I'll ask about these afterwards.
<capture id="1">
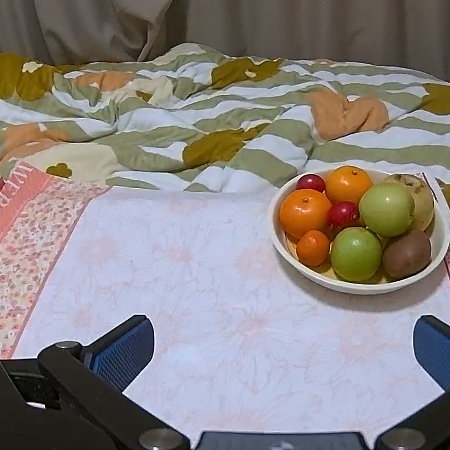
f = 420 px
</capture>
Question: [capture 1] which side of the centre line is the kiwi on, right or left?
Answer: Right.

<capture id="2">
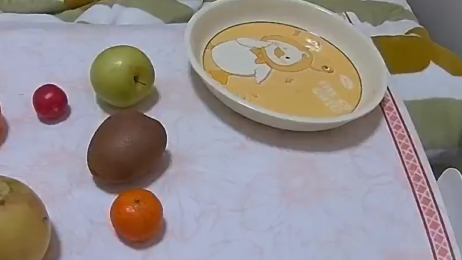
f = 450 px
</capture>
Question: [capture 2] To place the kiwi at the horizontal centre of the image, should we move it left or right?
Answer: Right.

